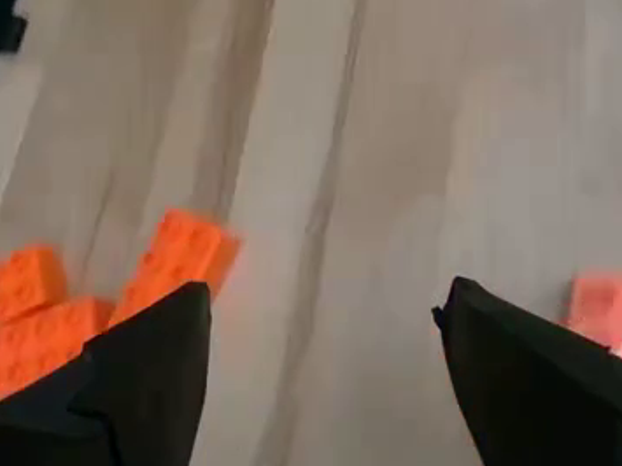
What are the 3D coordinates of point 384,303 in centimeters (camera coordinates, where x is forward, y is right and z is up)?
(22.4, 2.8, -2.7)

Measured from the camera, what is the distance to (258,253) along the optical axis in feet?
0.807

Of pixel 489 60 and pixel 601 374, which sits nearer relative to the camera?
pixel 601 374

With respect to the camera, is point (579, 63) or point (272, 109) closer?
point (579, 63)

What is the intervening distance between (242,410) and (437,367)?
0.079 m

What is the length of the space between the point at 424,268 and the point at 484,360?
0.437 ft

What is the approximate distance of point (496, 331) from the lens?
0.286 ft

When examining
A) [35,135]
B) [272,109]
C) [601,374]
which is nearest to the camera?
[601,374]

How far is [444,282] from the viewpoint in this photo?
22.0 centimetres

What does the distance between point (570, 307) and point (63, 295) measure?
0.216 metres

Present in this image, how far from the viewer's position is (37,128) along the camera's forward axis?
0.306 meters

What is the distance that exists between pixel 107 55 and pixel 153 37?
0.029m

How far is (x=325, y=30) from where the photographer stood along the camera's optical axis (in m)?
0.266

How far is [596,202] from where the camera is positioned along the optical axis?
0.211 metres

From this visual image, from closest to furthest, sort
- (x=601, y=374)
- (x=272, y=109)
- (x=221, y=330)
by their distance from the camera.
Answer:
1. (x=601, y=374)
2. (x=221, y=330)
3. (x=272, y=109)

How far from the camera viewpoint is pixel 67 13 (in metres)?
0.325

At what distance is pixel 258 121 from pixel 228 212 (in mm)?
46

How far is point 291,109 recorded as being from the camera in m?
0.260

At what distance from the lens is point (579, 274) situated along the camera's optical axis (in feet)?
0.678

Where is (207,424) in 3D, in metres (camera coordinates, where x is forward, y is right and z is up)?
(0.232, -0.042, -0.078)

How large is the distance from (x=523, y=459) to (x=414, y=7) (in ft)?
0.720

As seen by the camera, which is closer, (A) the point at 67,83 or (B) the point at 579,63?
(B) the point at 579,63

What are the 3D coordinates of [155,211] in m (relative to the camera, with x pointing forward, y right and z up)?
(0.267, -0.075, 0.011)
